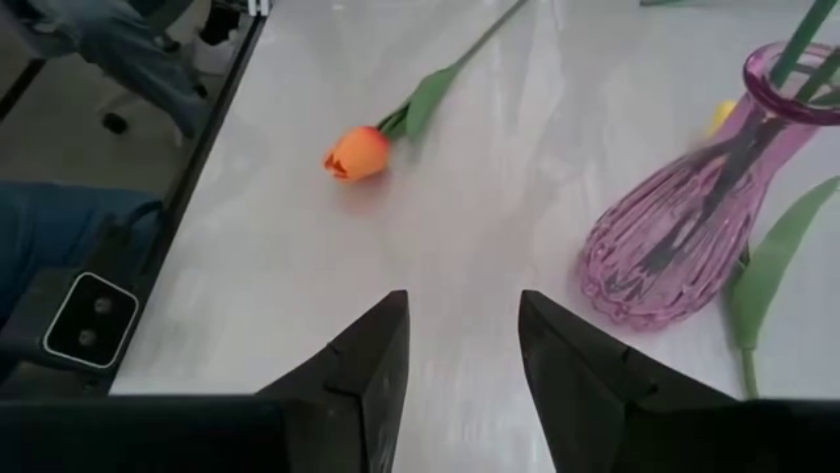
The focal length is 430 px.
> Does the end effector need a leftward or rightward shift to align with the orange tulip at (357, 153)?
Left.
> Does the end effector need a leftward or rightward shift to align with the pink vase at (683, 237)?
Right.
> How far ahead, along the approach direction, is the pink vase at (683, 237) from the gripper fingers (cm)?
8.0 cm.
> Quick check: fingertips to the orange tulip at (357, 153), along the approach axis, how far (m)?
0.176 m.
